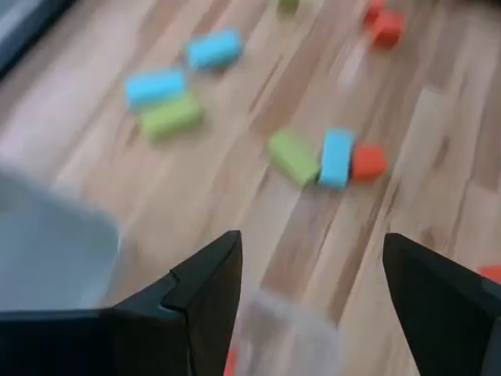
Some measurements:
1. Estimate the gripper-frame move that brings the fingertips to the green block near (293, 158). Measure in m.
Left: 0.010 m, down: 0.035 m and forward: 0.254 m
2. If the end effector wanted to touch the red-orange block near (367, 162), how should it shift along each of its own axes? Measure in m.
Right: 0.069 m, down: 0.039 m and forward: 0.252 m
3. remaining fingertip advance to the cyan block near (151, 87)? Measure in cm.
27.2 cm
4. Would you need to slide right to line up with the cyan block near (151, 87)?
No
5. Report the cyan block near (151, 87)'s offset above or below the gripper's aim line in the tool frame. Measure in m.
Up: 0.037 m
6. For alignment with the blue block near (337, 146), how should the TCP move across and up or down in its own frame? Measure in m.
Right: 0.039 m and down: 0.026 m
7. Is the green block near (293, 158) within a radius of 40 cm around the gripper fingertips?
Yes
